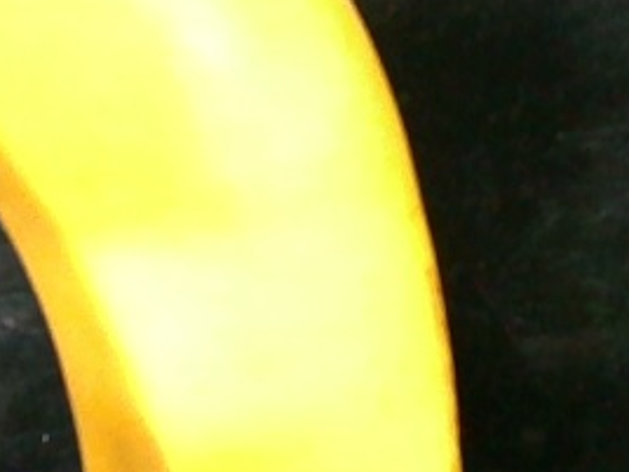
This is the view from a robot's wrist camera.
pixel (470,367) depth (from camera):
12.6 cm
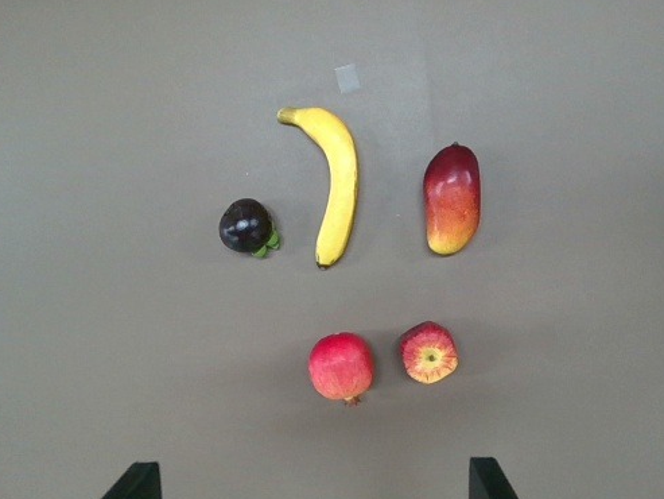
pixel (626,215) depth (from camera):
60.3 cm
